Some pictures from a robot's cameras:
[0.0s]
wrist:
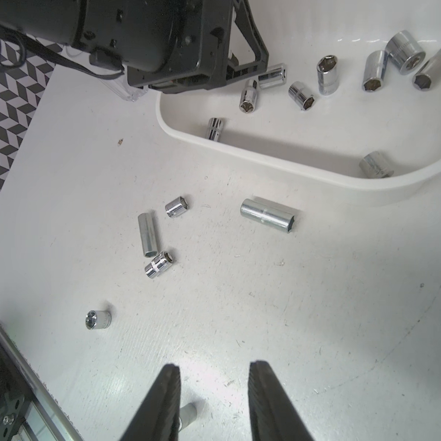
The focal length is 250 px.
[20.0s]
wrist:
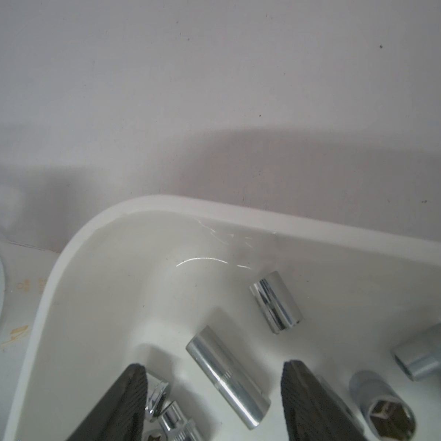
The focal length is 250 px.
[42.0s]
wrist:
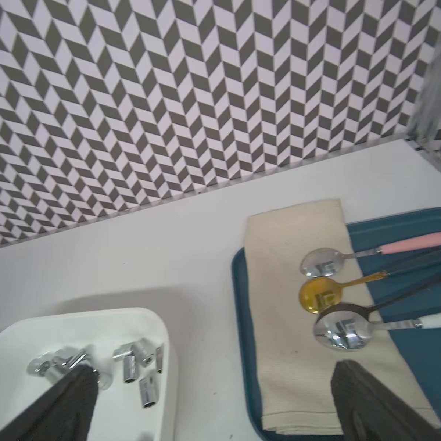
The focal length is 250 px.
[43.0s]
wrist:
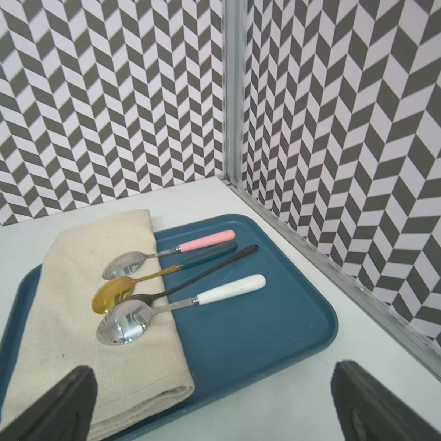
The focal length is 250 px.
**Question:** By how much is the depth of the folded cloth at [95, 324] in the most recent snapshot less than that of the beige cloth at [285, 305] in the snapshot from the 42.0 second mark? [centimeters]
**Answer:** 5 centimetres

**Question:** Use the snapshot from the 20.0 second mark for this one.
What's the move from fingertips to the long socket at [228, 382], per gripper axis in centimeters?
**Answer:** Right: 1 centimetre, down: 3 centimetres, forward: 2 centimetres

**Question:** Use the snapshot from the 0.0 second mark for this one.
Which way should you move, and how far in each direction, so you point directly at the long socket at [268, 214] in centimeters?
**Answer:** Right: 6 centimetres, up: 0 centimetres

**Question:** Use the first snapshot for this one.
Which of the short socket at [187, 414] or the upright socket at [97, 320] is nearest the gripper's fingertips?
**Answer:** The short socket

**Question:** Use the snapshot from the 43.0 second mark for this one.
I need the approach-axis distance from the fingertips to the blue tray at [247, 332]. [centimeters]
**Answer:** Approx. 12 centimetres

